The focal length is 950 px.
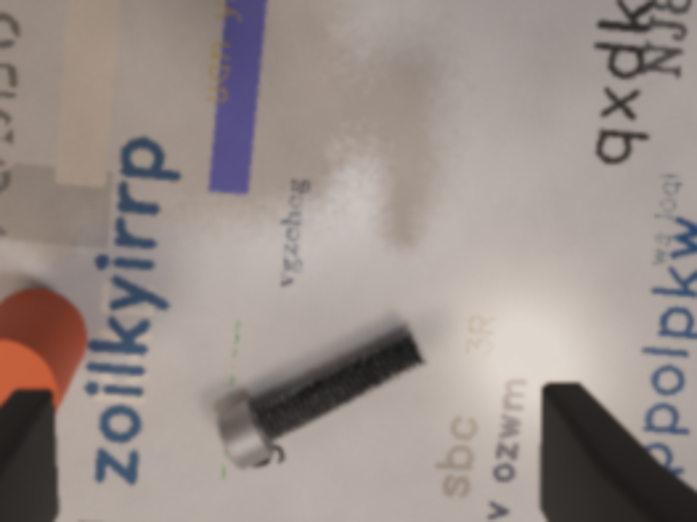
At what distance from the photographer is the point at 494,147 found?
247mm

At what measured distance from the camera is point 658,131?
0.820 ft

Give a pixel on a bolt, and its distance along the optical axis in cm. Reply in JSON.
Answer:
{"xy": [308, 401], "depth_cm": 24.7}

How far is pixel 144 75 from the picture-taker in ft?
0.763

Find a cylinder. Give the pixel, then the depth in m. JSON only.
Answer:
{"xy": [11, 359], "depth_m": 0.209}

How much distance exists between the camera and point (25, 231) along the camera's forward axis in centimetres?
24.0
